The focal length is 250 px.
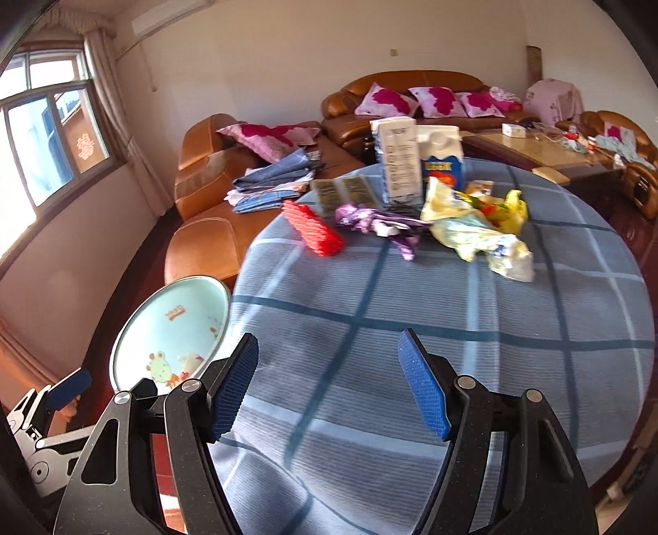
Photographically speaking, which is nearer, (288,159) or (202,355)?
(202,355)

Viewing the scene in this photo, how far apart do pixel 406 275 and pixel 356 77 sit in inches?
108.82

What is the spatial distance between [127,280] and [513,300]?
7.365 feet

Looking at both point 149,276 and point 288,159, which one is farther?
point 149,276

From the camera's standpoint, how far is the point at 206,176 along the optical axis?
1139 mm

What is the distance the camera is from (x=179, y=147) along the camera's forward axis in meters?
2.155

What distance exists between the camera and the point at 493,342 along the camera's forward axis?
174 millimetres

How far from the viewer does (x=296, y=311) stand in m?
0.247

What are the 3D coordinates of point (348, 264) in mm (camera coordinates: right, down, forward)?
(26, -6, 292)

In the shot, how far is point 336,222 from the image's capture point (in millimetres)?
349

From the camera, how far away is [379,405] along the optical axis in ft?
0.528

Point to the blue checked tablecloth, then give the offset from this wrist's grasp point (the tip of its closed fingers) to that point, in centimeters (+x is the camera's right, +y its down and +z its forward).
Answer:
(452, 329), offset (11.0, 1.5, 7.0)

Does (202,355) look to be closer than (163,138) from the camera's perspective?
Yes

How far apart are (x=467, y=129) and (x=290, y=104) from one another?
1.731 m

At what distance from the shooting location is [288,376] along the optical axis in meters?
0.190

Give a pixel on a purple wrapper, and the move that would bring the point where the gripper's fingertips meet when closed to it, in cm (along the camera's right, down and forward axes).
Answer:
(378, 223), offset (5.3, -8.5, 12.8)

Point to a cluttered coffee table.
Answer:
(534, 147)

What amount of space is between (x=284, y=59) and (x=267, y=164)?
1.537 m

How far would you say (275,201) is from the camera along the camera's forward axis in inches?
37.58

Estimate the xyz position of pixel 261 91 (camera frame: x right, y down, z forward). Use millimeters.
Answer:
(-646, -1815, 2056)
